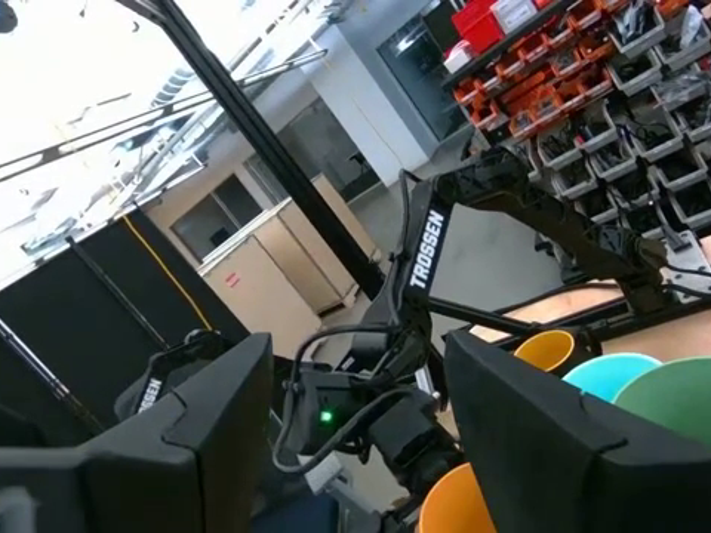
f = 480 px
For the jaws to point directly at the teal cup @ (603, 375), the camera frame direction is down.
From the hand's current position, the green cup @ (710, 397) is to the right.
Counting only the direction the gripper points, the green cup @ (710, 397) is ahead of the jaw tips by 14.6 cm.
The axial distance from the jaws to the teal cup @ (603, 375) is 23.1 cm.
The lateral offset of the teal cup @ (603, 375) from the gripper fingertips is 22.2 cm to the right.
